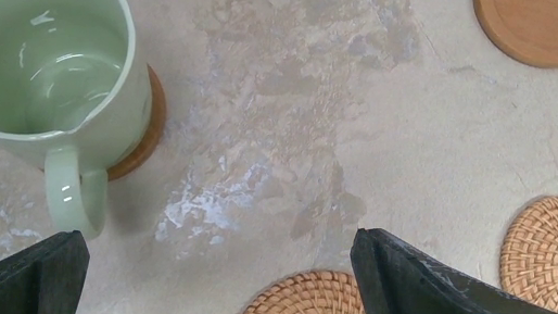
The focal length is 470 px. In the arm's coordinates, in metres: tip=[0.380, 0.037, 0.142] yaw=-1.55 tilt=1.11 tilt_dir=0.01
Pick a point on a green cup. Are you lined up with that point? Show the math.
Green cup: at (34, 61)
Going straight down, the gripper lands at: (226, 266)
Error right in the picture ≈ -0.108 m
Error up in the picture ≈ 0.107 m
Picture right, in the arm's axes = (cos(yaw), sin(yaw)) = (cos(-1.55), sin(-1.55)) = (0.021, -1.000)
Picture up, in the arm's axes = (-sin(yaw), cos(yaw)) = (1.000, 0.021)
Move = error right × picture right + error up × picture up = -0.108 × (0.021, -1.000) + 0.107 × (1.000, 0.021) = (0.105, 0.110) m
New position = tip + move = (0.380, 0.037) + (0.105, 0.110) = (0.485, 0.147) m
Length of the move = √(0.105² + 0.110²) = 0.152 m
Lined up (within 0.02 m)? 0.152 ≥ 0.02, so no
